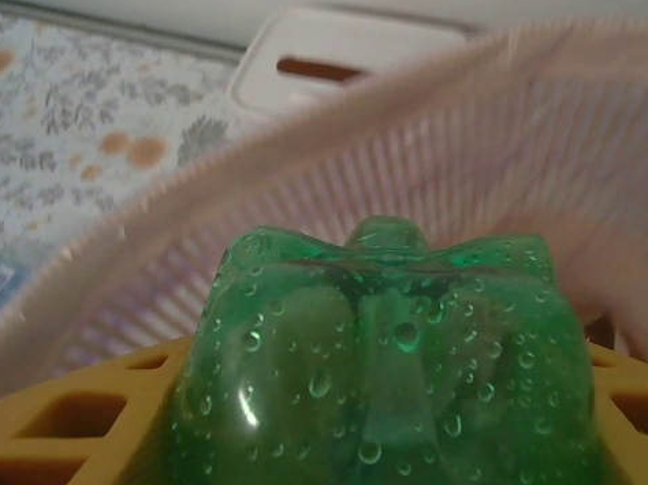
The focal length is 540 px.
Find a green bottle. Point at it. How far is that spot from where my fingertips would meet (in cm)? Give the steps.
Where the fingertips would meet: at (369, 364), depth ≈ 9.4 cm
Green bottle: at (382, 366), depth ≈ 6.2 cm
Ahead = object depth - fingertip depth = 6.2 - 9.4 = -3.2 cm
Right of the fingertips ≈ 0.1 cm
Down from the fingertips ≈ -1.1 cm
Total distance = √(ahead² + right² + down²) = √((-3.2)² + 0.1² + (-1.1)²) = 3.4 cm
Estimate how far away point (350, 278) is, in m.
0.069
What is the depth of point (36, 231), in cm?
50.1
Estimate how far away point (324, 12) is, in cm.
48.1
